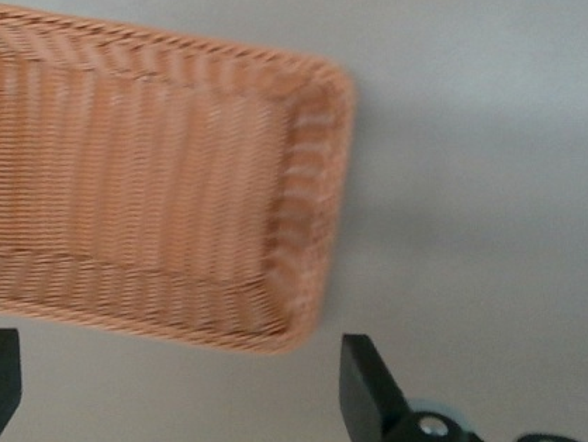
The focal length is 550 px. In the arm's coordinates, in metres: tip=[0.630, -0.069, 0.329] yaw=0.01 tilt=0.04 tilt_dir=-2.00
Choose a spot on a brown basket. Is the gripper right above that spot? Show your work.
Brown basket: at (106, 175)
Where the gripper would land: (210, 181)
Error right in the image ≈ -0.093 m
Error up in the image ≈ 0.008 m
Image right, in the arm's axes = (cos(yaw), sin(yaw)) = (cos(0.01), sin(0.01)) = (1.000, 0.010)
Image up, in the arm's axes = (-sin(yaw), cos(yaw)) = (-0.010, 1.000)
Move = error right * image right + error up * image up = -0.093 * (1.000, 0.010) + 0.008 * (-0.010, 1.000) = (-0.093, 0.007) m
Goal = tip + move = (0.630, -0.069) + (-0.093, 0.007) = (0.537, -0.062) m
Length of the move = sqrt((-0.093)^2 + 0.007^2) = 0.093 m
Lined up (within 0.02 m)? 0.093 >= 0.02, so no
